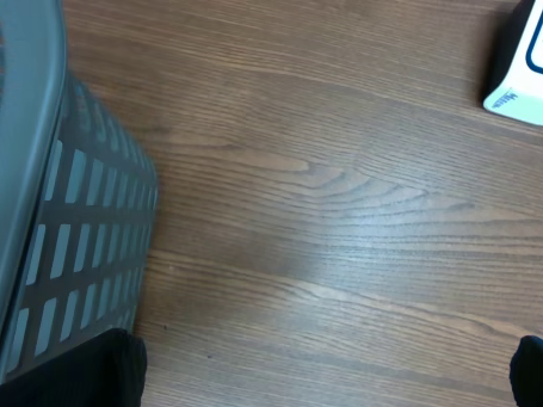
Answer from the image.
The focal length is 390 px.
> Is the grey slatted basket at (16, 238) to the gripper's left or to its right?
Left
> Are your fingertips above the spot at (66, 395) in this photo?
Yes
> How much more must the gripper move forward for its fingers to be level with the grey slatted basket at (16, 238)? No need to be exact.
About 5 centimeters
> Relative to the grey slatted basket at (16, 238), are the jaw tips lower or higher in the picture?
Lower
